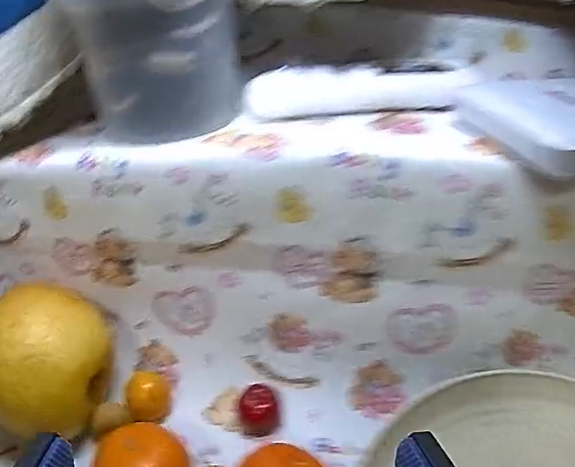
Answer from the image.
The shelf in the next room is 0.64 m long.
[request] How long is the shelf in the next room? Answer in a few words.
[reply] 0.64 m
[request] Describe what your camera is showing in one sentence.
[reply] Several fruits and part of a cream plate sit on a white cloth printed with bears and hearts, with a grey container and white objects at the back.
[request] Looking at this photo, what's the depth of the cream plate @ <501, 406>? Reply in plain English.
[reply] The cream plate @ <501, 406> has a depth from the camera of 25.8 cm.
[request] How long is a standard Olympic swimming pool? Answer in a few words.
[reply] 50 metres
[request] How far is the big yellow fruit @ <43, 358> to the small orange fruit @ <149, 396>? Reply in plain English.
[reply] Between the big yellow fruit @ <43, 358> and the small orange fruit @ <149, 396>, the distance is 6.8 cm.
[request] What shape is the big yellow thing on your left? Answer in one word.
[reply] Round
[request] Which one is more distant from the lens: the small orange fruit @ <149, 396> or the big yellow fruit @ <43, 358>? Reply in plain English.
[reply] Of the small orange fruit @ <149, 396> and the big yellow fruit @ <43, 358>, the camera is farther from the small orange fruit.
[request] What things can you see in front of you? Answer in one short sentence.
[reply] I can see a big yellow fruit, some orange fruits, a small red fruit, a cream plate, a grey container and a few white items on a patterned cloth.
